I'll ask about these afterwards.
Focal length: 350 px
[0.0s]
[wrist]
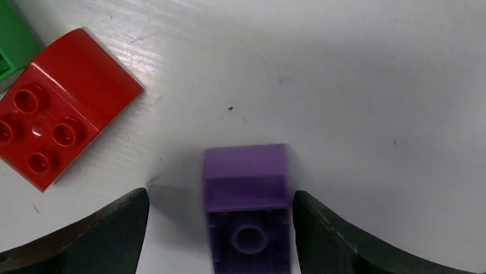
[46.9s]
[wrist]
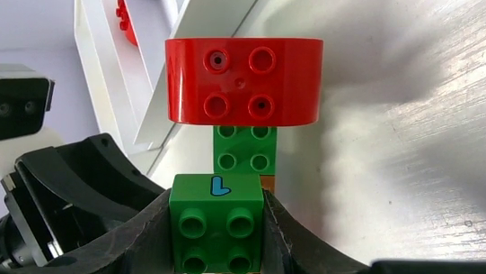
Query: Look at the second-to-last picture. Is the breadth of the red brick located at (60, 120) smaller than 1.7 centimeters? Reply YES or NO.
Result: NO
